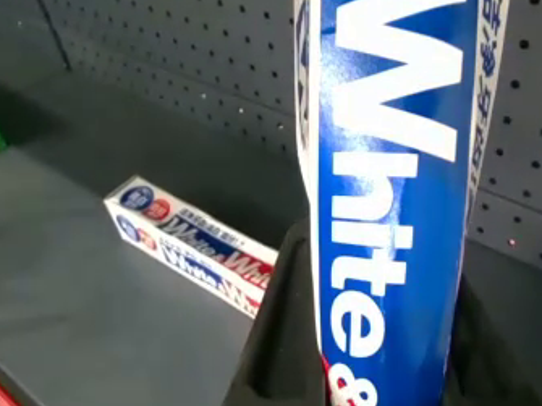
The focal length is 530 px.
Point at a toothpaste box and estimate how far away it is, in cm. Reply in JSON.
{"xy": [222, 259], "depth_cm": 34.7}
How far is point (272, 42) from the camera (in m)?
0.393
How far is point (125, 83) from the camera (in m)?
0.554
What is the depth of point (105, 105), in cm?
54.6
